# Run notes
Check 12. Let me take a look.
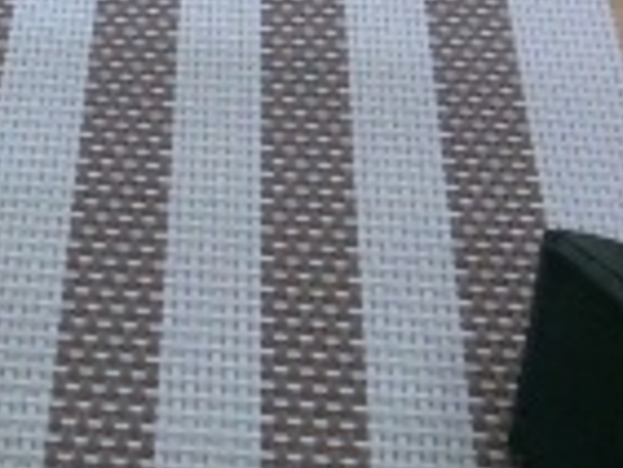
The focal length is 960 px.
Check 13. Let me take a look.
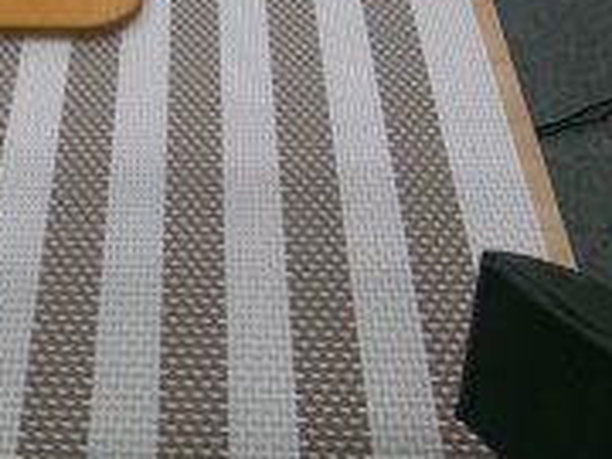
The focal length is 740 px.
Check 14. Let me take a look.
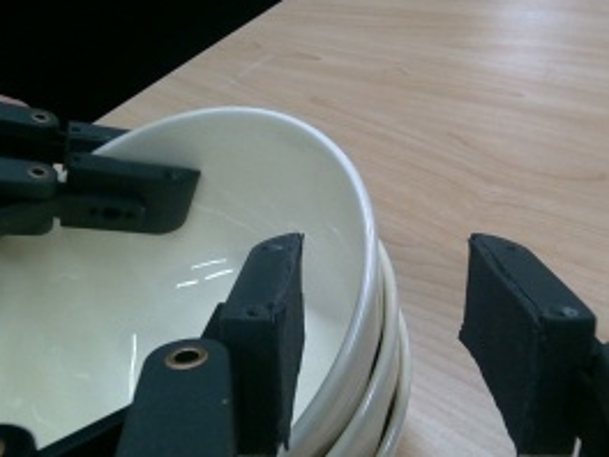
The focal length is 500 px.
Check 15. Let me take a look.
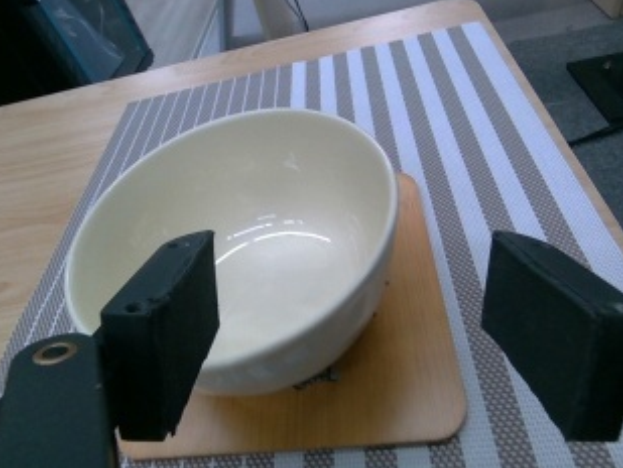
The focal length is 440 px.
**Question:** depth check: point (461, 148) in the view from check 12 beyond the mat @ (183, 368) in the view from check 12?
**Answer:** Yes

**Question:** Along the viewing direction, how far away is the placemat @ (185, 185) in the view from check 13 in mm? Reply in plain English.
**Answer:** The placemat @ (185, 185) in the view from check 13 appears at a camera distance of 146 millimeters.

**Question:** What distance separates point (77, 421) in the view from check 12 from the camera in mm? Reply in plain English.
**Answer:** Point (77, 421) in the view from check 12 lies at roughly 100 millimeters from the camera.

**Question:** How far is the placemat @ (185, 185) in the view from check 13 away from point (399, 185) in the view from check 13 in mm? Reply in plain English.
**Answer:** The 3D distance between the placemat @ (185, 185) in the view from check 13 and point (399, 185) in the view from check 13 comes to 42 millimeters.

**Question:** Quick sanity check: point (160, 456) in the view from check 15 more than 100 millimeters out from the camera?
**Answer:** Yes

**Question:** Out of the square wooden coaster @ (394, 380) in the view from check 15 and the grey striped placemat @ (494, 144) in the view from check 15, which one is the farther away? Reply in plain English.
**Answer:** In terms of distance to the camera, between the square wooden coaster @ (394, 380) in the view from check 15 and the grey striped placemat @ (494, 144) in the view from check 15 the larger belongs to the grey striped placemat.

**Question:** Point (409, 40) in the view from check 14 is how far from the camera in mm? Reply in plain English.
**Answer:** Seen from the camera, point (409, 40) in the view from check 14 lies at a depth of 420 millimeters.

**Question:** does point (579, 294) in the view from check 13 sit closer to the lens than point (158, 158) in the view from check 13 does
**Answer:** Yes

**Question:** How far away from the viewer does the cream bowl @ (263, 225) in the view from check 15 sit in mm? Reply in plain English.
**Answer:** The cream bowl @ (263, 225) in the view from check 15 sits 214 millimeters from the camera.

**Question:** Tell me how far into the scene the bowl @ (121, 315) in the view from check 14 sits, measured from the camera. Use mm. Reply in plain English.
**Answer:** The bowl @ (121, 315) in the view from check 14 appears at a camera distance of 175 millimeters.

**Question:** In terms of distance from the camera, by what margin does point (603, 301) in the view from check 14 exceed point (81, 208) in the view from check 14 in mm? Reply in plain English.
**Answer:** Behind point (81, 208) in the view from check 14, at a greater camera distance, sits point (603, 301) in the view from check 14, by 55 millimeters.

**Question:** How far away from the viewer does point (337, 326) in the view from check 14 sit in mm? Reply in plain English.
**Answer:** The z-distance from the camera to point (337, 326) in the view from check 14 is 173 millimeters.

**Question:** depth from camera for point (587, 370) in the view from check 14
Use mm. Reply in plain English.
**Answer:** The camera sees point (587, 370) in the view from check 14 at a depth of 69 millimeters.

